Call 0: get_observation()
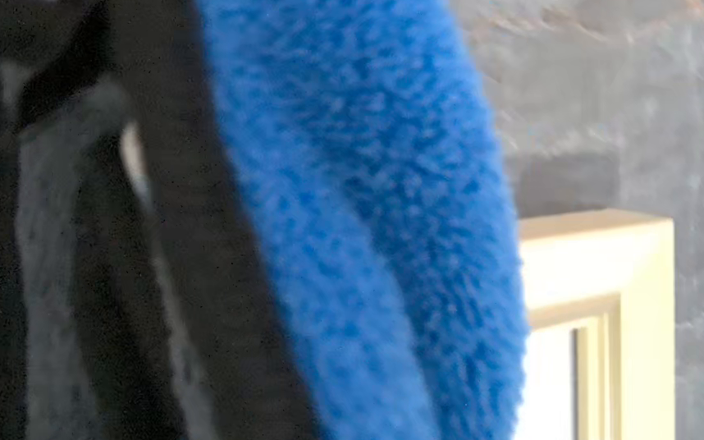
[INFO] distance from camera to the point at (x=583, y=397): 16 centimeters
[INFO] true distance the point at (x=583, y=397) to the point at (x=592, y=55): 9 centimeters
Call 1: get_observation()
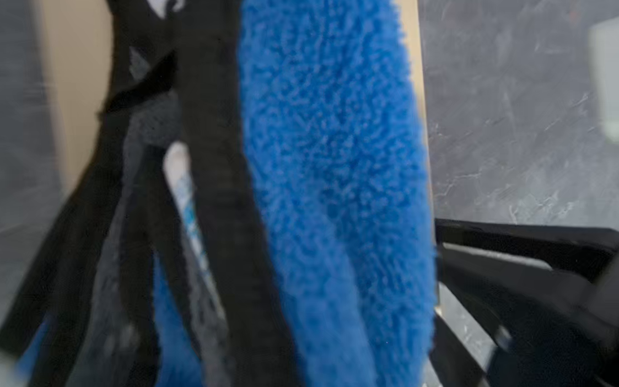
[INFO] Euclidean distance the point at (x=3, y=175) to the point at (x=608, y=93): 17 centimeters
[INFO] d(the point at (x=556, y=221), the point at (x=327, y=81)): 26 centimeters
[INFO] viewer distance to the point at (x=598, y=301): 11 centimeters
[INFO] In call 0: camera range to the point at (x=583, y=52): 16 centimeters
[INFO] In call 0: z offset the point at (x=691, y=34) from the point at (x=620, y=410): 3 centimeters
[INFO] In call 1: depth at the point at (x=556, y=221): 26 centimeters
